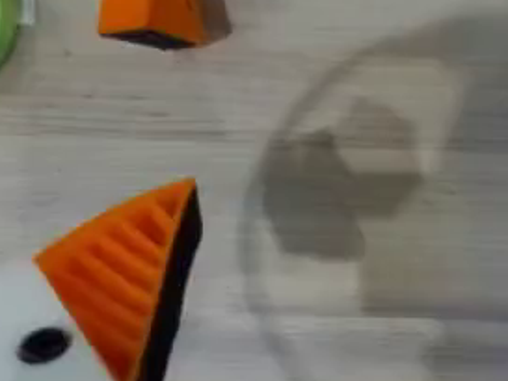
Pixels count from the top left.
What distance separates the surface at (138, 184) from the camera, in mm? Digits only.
368

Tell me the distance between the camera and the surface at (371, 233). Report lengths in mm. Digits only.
348

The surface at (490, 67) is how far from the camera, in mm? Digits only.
326

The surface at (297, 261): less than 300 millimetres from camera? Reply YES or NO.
NO

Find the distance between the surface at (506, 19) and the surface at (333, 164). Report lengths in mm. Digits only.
113

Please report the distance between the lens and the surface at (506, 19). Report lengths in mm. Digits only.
321

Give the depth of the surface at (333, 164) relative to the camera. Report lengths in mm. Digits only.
347

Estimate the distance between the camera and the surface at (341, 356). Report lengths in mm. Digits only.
360

